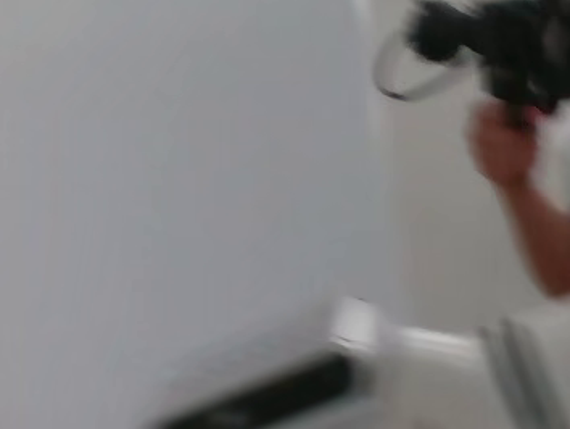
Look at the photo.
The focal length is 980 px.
Camera-to-surface at (470, 250) range?
151.5 cm

what's the real distance the surface at (470, 250) to the surface at (189, 97)
78.6 cm

Guess how far the surface at (332, 149) is from the lens.
82.4 cm

